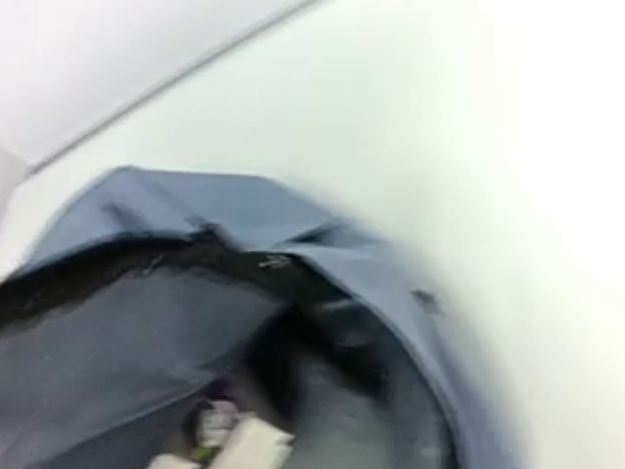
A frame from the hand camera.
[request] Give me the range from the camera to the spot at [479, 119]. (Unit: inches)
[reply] ~14.5 in.
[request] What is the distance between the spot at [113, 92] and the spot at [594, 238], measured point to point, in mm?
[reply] ~601 mm.
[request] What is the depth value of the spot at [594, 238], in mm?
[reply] ~288 mm.
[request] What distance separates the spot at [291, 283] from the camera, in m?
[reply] ~0.315 m.
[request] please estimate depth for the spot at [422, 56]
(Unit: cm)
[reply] ~42.7 cm.
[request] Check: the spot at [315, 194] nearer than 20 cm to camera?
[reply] No.
